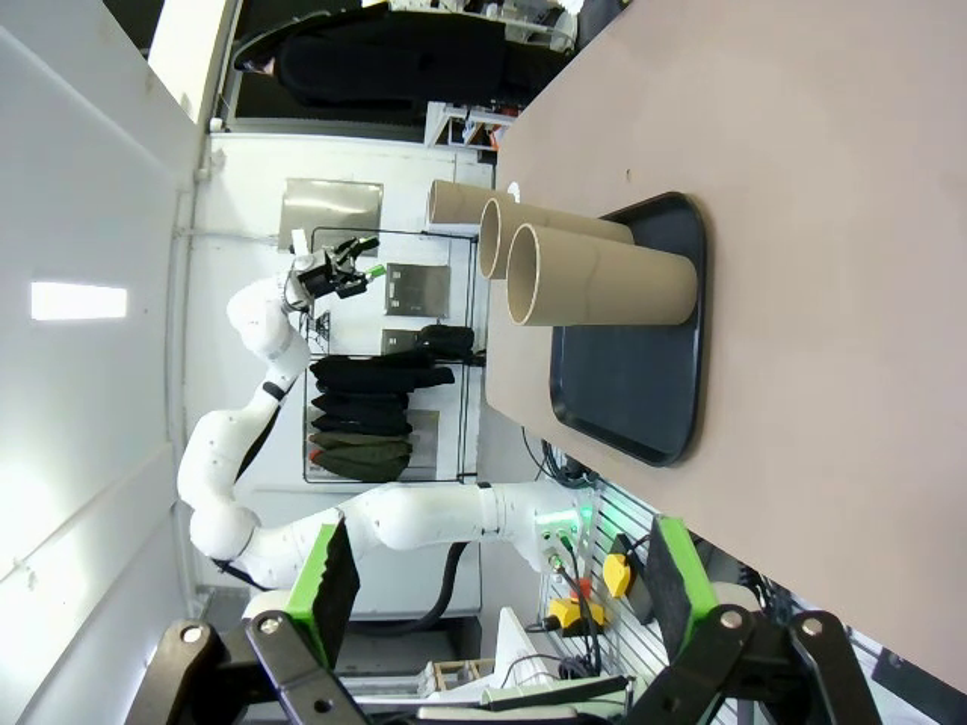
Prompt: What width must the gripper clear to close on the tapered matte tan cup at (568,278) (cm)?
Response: About 7.1 centimeters.

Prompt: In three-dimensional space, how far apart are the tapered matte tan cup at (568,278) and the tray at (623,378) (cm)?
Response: About 21.7 centimeters.

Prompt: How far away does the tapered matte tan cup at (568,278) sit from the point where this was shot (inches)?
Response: About 16.5 inches.

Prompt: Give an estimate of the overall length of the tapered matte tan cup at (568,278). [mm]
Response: About 171 millimeters.

